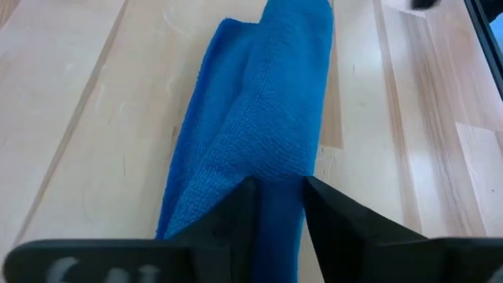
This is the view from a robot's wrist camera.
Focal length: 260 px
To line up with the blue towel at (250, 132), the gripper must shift left.
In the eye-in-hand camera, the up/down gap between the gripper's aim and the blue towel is 1.0 inches up.
